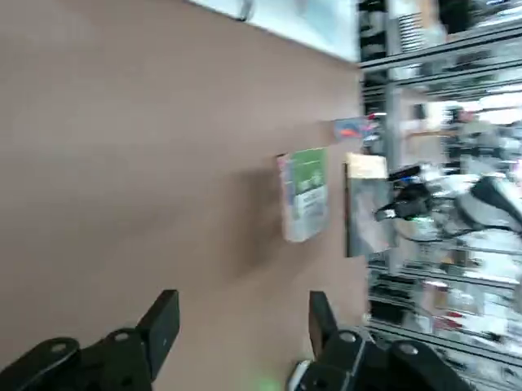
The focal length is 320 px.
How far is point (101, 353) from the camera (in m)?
0.10
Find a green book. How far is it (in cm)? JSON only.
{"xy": [303, 167], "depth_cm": 83.4}
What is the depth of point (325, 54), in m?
1.01
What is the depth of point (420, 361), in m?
0.09
